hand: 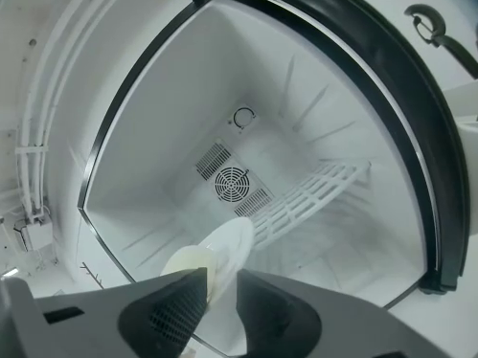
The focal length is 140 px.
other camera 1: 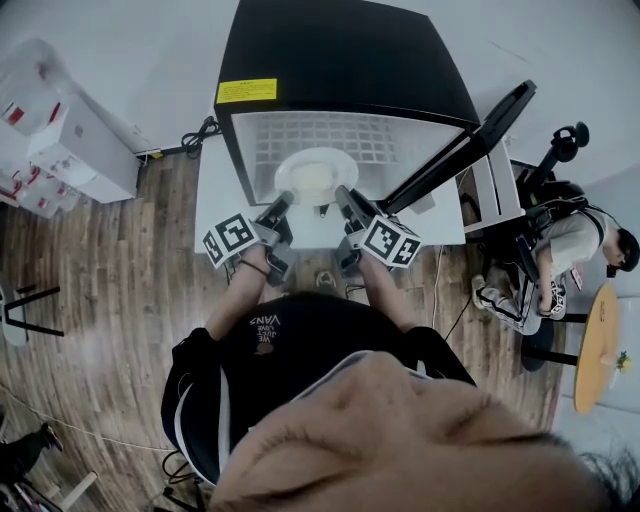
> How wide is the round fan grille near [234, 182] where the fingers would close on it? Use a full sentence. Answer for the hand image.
For the round fan grille near [234, 182], the width is 3.2 in.
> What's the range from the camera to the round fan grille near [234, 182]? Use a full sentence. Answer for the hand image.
From the lens, the round fan grille near [234, 182] is about 12.8 in away.
